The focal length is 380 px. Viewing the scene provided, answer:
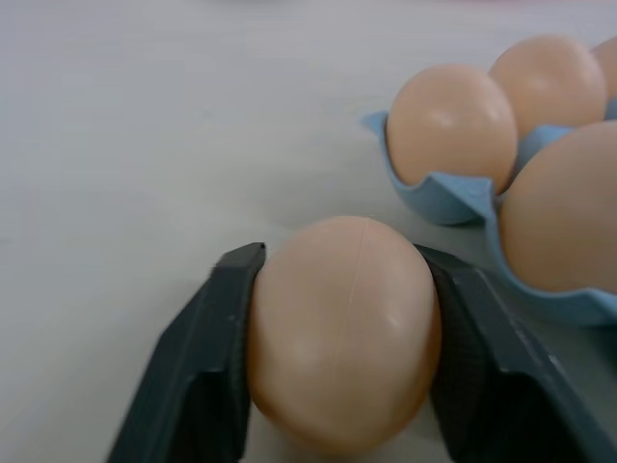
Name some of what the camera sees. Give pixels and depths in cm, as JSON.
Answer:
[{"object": "loose egg", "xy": [342, 327], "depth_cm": 6.6}]

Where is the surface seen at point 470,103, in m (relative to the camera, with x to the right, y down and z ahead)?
(0.044, -0.035, 0.103)

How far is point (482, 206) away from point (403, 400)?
2.21 inches

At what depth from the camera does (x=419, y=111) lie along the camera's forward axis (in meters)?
0.109

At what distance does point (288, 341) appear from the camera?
0.066 meters

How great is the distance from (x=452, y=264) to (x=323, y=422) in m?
0.040

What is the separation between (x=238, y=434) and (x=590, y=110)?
13.3 cm

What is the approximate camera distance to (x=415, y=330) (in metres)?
0.068

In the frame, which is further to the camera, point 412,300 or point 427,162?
point 427,162

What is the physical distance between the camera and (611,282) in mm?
72

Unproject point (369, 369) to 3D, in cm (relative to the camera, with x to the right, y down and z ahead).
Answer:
(1.0, 2.3, 6.4)

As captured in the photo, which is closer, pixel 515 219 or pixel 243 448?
pixel 243 448

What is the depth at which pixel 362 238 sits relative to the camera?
7.7cm

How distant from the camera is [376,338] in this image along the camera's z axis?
0.065 m

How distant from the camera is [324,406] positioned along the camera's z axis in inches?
2.52

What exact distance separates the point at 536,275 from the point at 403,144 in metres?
0.051

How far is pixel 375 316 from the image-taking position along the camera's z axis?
0.218 feet
